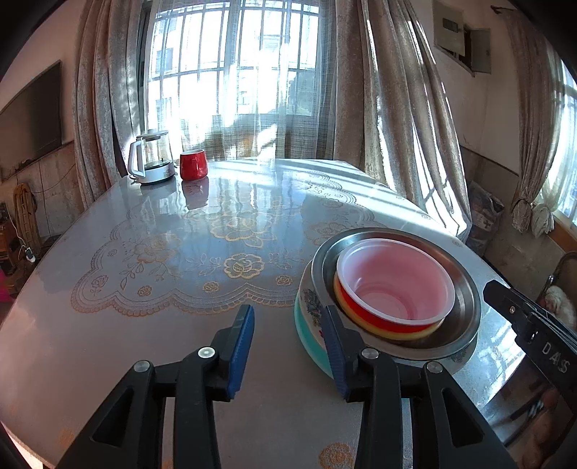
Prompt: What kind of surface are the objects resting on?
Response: They rest on a glossy, pale greyish tabletop or covering with a lacy floral pattern.

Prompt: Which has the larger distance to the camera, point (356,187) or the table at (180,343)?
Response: point (356,187)

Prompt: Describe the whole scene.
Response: A long, shiny table fills most of the view, with a stack of nested bowls on its right side and a kettle and red mug at its far end. Behind it, daylight comes through a tall window with sheer and heavier curtains, and a dark screen hangs on the left wall. Black gripper fingers reach in from the bottom and right edges.

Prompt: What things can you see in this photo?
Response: There is a stack of nested bowls, a red mug, a glass kettle, a large table, curtains, a wall-mounted screen and black gripper fingers.

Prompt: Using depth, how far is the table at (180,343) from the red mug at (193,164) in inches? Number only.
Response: 21.4

